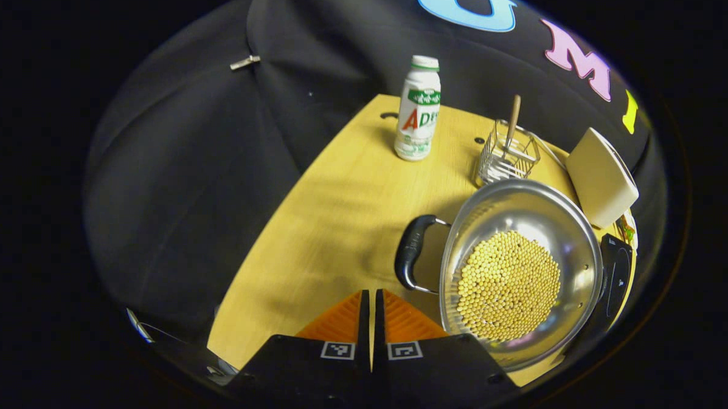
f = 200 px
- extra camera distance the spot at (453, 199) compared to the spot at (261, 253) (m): 0.04
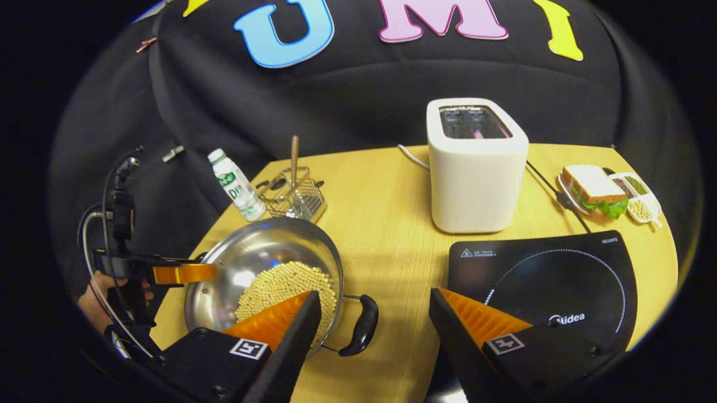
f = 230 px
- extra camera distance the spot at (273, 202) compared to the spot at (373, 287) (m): 0.06
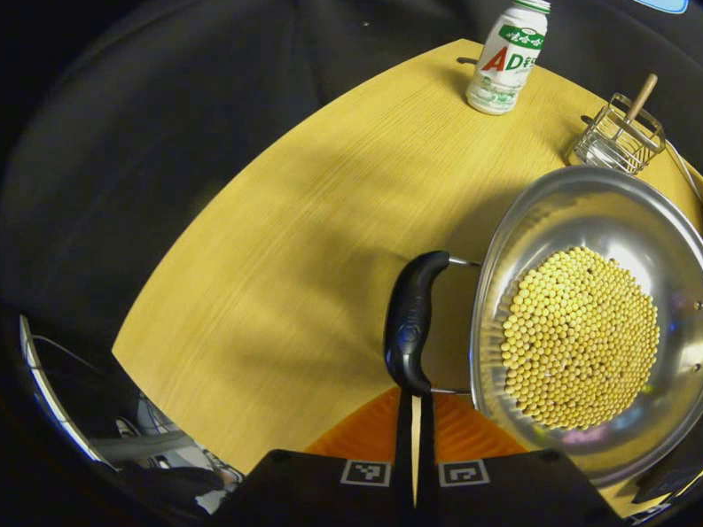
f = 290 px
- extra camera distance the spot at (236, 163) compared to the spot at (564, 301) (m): 0.37
